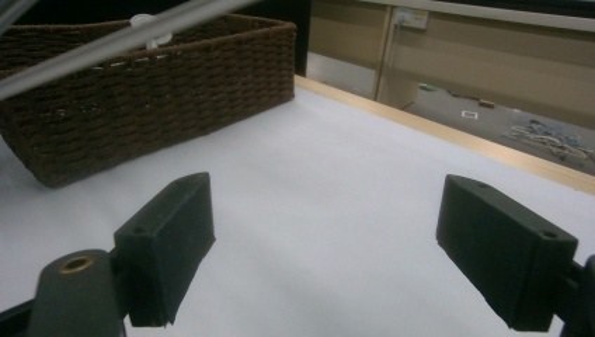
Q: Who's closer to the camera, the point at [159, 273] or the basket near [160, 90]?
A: Measured from the camera, the closer of the point at [159, 273] and the basket near [160, 90] is the point at [159, 273].
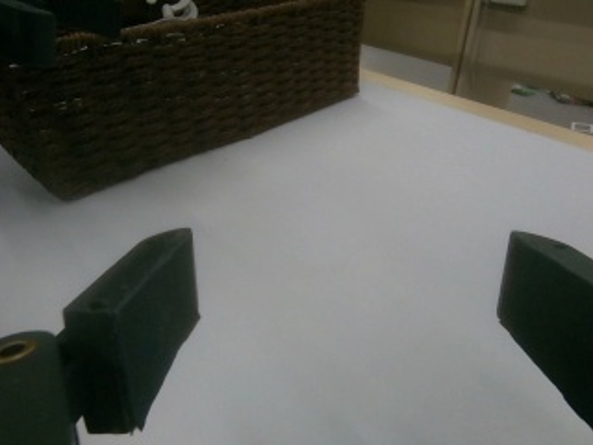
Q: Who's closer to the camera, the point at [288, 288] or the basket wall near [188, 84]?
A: Measured from the camera, the closer of the point at [288, 288] and the basket wall near [188, 84] is the point at [288, 288].
